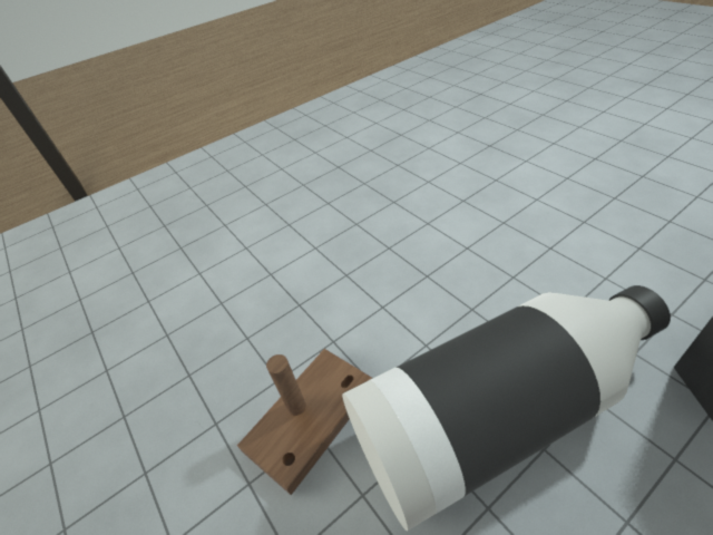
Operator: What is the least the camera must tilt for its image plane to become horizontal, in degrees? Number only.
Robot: 45
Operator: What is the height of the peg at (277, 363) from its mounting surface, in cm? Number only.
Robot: 4.9
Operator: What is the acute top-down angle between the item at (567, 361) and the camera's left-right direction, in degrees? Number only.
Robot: 26
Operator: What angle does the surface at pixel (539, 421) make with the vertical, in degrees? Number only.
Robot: 32
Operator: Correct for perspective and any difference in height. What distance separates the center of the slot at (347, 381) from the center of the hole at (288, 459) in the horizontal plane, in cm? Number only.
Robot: 5.7
